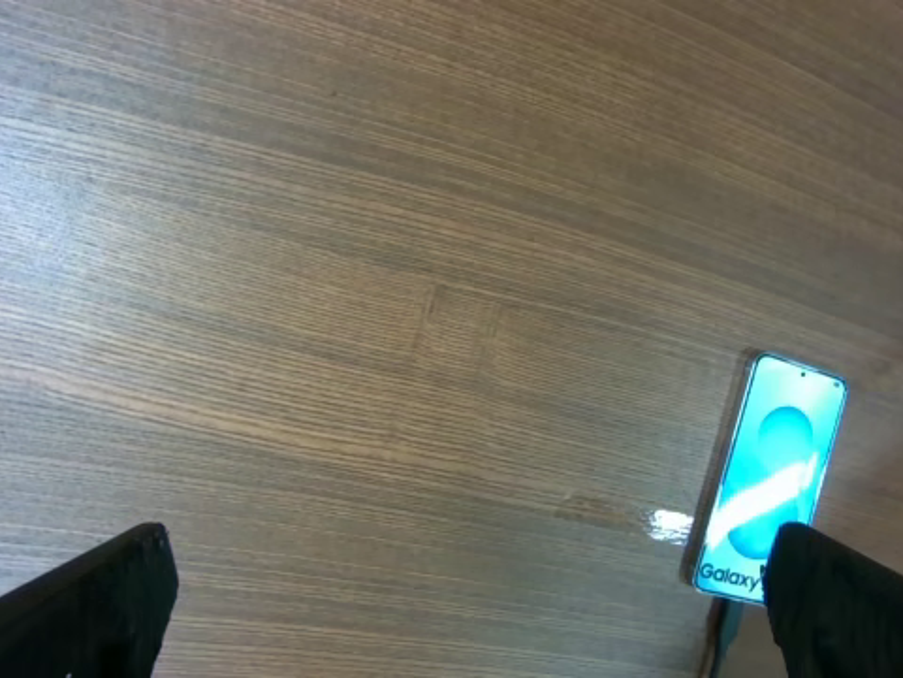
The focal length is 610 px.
Prompt: Give me the fingertip distance to the phone at 794,396.
A. 130 cm
B. 258 cm
C. 33 cm
D. 66 cm
Response: C

